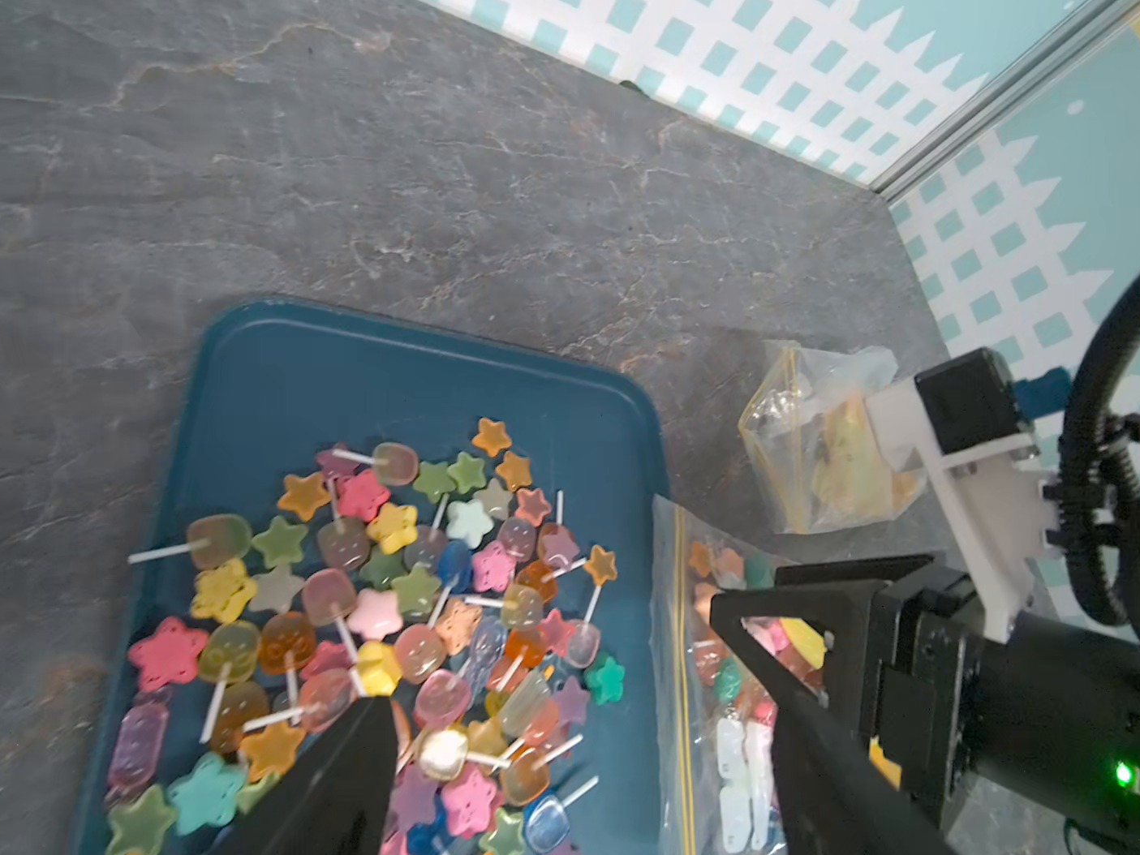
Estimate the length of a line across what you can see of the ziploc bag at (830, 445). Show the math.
Real size ≈ 13.0 cm
Edge pixels: (805, 348), (851, 526)
Size in pixels = sqrt((851 - 805)^2 + (526 - 348)^2) = 184 px
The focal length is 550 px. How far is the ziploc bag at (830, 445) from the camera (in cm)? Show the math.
Depth = focal length * real size / size in pixels = 550 * 13.0 / 184 = 38.9 cm
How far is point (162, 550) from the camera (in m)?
0.218
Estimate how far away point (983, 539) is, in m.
0.194
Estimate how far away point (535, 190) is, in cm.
42.3
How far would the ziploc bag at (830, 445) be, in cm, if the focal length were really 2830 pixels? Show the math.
Depth = focal length * real size / size in pixels = 2830 * 13.0 / 184 = 199.9 cm
